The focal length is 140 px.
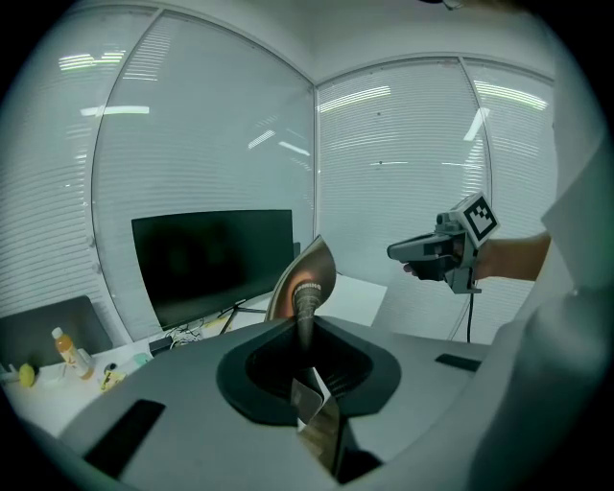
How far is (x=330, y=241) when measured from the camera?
44.23 inches

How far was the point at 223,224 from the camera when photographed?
45.1 cm

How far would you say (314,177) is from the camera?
3.552 feet

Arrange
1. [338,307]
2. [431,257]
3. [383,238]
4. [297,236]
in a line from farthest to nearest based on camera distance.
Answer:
[297,236], [383,238], [338,307], [431,257]

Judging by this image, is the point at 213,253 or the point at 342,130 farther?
the point at 342,130

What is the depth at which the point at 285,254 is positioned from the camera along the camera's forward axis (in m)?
0.676

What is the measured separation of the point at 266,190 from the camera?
2.501 feet

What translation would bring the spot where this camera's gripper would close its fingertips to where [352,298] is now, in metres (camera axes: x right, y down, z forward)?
(0.245, 0.236, 0.635)

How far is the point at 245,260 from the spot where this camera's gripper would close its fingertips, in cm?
48.1

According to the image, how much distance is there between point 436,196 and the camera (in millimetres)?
641

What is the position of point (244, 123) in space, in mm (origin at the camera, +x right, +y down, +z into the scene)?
(-317, -631, 575)

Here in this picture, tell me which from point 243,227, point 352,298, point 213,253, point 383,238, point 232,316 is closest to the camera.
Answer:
point 213,253

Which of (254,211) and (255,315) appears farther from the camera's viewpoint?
(255,315)

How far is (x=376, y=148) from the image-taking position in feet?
2.581

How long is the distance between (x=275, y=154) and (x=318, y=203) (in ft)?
1.648

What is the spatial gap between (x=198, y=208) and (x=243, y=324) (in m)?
0.516

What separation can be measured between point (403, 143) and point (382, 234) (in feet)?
1.973

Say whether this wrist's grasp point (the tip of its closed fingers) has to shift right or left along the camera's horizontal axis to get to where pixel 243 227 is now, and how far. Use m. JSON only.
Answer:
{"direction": "left", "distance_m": 0.241}

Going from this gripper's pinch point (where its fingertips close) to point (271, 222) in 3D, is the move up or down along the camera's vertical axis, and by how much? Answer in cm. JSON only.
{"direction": "up", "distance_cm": 15.2}

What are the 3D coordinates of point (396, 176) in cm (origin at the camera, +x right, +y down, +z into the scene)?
(55.7, -42.7, 75.7)

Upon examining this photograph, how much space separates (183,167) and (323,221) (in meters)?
0.947

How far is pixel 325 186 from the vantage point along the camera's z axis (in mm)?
1067

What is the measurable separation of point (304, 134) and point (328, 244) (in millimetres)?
867

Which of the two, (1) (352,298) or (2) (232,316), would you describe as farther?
(1) (352,298)

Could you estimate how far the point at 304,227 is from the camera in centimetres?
107.1

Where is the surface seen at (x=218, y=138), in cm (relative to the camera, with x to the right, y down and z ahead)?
(-39.6, -48.5, 50.3)

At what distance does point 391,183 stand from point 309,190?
1.903 ft
